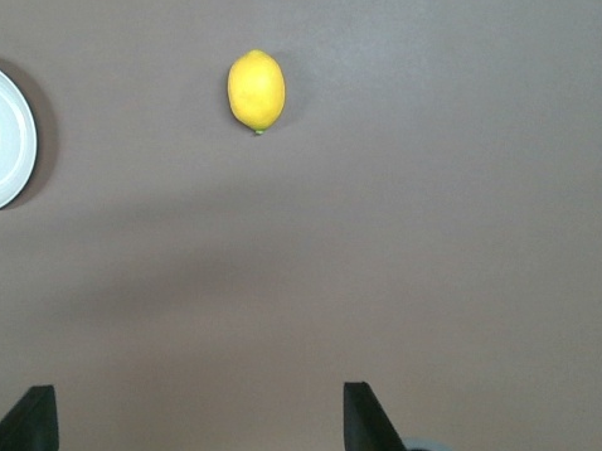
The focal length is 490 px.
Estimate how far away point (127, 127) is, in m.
0.602
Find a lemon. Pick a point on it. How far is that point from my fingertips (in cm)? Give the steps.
Where the fingertips would meet: at (201, 389), depth ≈ 16.4 cm
Lemon: at (257, 90), depth ≈ 52.3 cm
Forward = object depth − fingertip depth = 52.3 − 16.4 = 35.9 cm
Right of the fingertips ≈ 3.7 cm
Down from the fingertips ≈ -19.1 cm
Straight-line distance = √(forward² + right² + down²) = √(35.9² + 3.7² + (-19.1)²) = 40.8 cm
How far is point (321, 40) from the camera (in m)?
0.566
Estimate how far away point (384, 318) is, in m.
0.622
